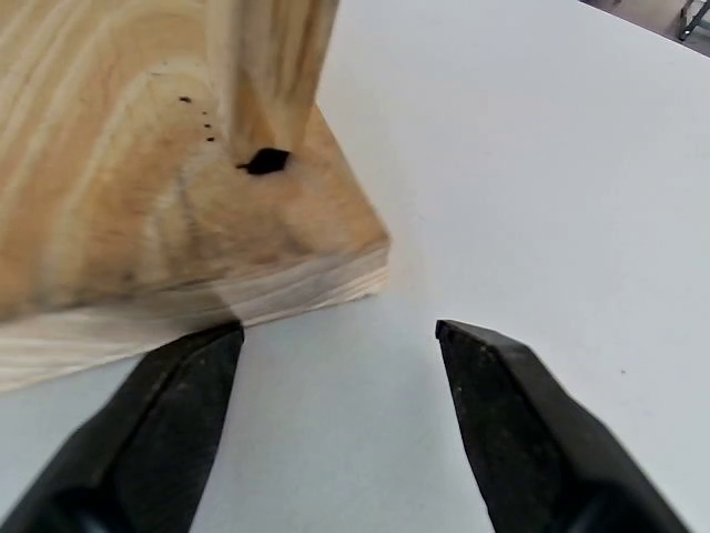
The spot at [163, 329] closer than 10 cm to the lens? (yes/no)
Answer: yes
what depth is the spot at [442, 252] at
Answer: approx. 12.1 cm
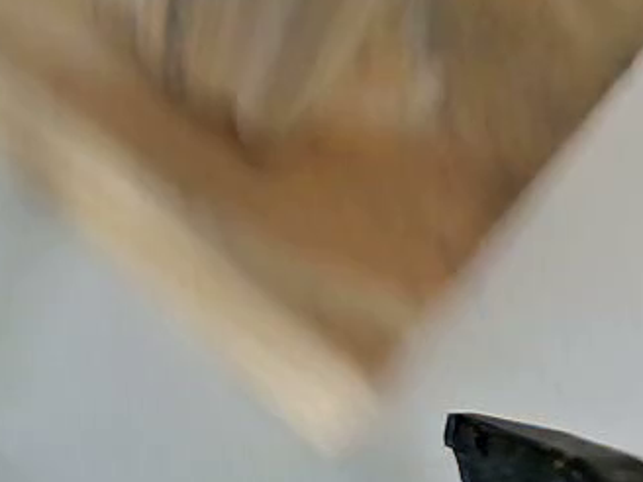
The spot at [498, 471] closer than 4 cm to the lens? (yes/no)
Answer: no
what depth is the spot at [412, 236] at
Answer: approx. 9.8 cm
